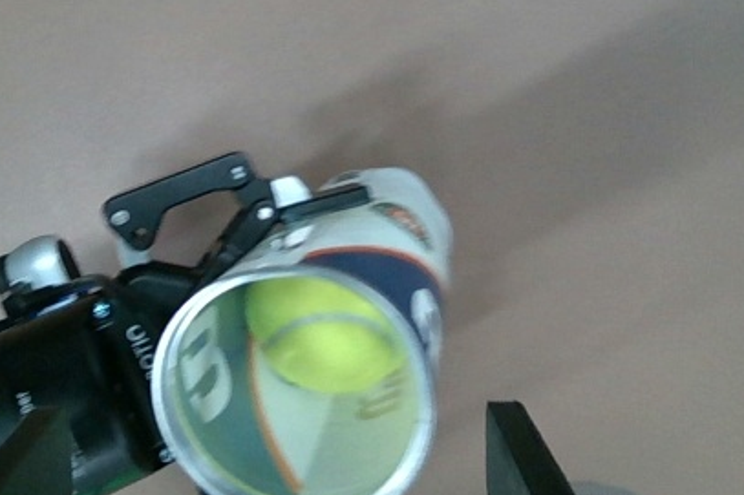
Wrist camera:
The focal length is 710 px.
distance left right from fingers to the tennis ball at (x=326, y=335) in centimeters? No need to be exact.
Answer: right 1 centimetre
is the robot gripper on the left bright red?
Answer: no, the gripper on the left is mostly black with some silver parts.
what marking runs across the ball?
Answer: a pale curved seam line
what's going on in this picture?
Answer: a black robotic gripper is holding a clear tube with a yellow-green ball inside, against a plain brownish surface.
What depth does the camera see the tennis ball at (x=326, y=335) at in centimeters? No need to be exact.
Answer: 25 centimetres
